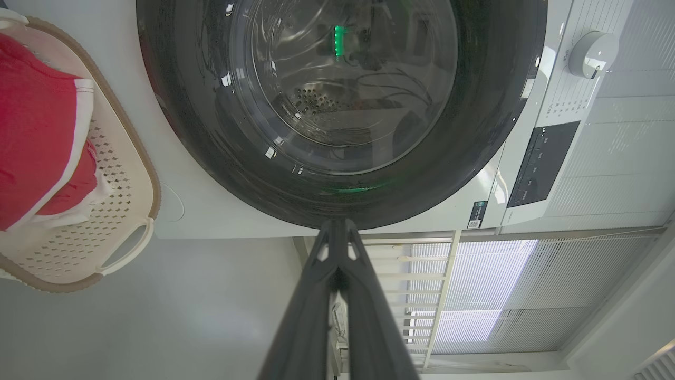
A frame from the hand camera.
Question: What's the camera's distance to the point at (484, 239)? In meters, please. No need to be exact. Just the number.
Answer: 1.49

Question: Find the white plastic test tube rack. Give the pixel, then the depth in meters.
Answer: not visible

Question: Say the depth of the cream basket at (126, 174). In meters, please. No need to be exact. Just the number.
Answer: 0.41

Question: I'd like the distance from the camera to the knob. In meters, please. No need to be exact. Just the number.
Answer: 0.31

